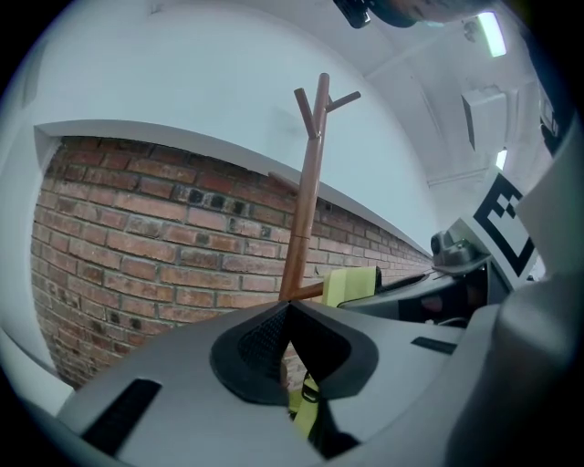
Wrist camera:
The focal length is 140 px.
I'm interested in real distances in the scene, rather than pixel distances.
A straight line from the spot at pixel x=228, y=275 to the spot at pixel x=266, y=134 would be 16 in long.
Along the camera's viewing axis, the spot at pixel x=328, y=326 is 3 in out.
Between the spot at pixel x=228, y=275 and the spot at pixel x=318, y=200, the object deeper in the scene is the spot at pixel x=318, y=200.
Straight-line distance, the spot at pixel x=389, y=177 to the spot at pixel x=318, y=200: 19 in.
